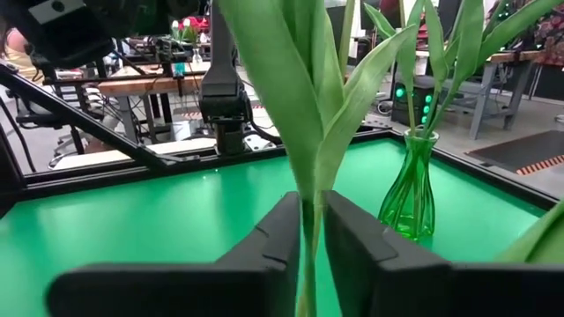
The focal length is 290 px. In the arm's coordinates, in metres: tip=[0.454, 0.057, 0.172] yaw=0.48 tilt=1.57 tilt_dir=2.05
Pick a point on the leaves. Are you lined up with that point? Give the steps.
Leaves: at (300, 97)
Going straight down, the gripper lands: below the picture
Offset right in the picture ≈ -0.002 m
Offset up in the picture ≈ 0.017 m
Picture right, in the arm's axes = (cos(yaw), sin(yaw)) = (cos(0.48), sin(0.48)) = (0.887, 0.462)
Picture up, in the arm's axes = (-sin(yaw), cos(yaw)) = (-0.462, 0.887)
Move = offset right × picture right + offset up × picture up = -0.002 × (0.887, 0.462) + 0.017 × (-0.462, 0.887) = (-0.010, 0.014) m
Target = tip + move = (0.454, 0.057) + (-0.010, 0.014) = (0.444, 0.071) m
Length of the move = √((-0.010)² + 0.014²) = 0.017 m
Lined up (within 0.02 m)? 0.017 < 0.02, so yes
